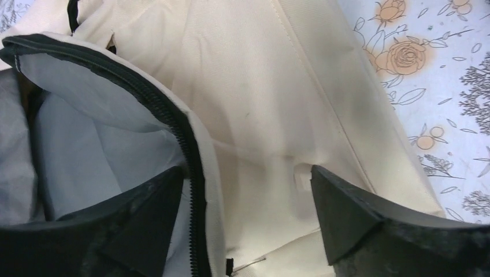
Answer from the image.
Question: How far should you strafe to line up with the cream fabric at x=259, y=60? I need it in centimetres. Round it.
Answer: right 1 cm

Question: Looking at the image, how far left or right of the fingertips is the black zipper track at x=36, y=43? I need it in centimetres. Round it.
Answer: left 12 cm

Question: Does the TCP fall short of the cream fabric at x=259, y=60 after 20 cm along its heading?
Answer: no

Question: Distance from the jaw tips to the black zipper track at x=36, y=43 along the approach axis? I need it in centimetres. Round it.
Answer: 5 cm

